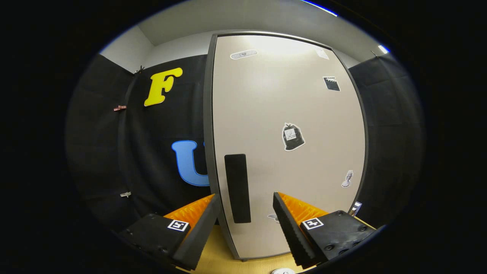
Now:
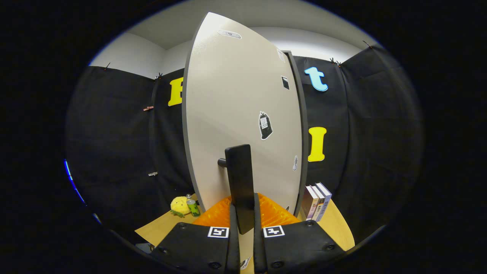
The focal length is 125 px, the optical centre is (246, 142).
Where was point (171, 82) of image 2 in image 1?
[152, 76]
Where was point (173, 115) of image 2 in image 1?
[150, 119]
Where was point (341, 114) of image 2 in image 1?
hidden
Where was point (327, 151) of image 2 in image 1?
hidden
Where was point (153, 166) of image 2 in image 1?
[124, 184]
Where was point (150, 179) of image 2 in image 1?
[123, 201]
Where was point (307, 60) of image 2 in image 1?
hidden
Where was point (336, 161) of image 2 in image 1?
hidden
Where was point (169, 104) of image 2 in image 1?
[145, 104]
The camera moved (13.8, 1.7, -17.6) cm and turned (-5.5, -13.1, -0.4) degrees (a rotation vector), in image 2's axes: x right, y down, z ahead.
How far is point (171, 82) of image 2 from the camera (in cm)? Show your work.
In image 1: (152, 76)
Lens distortion: too large to triangulate
Depth by eye ~ 83.1 cm
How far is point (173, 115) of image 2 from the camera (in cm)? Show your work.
In image 1: (150, 119)
Lens distortion: too large to triangulate
Depth by eye ~ 87.0 cm
